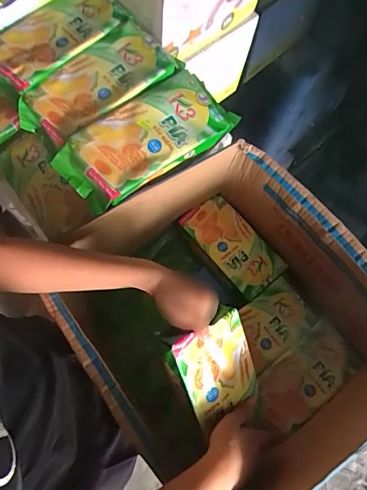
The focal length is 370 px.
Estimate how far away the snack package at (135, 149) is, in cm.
53.1
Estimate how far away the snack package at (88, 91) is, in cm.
54.1
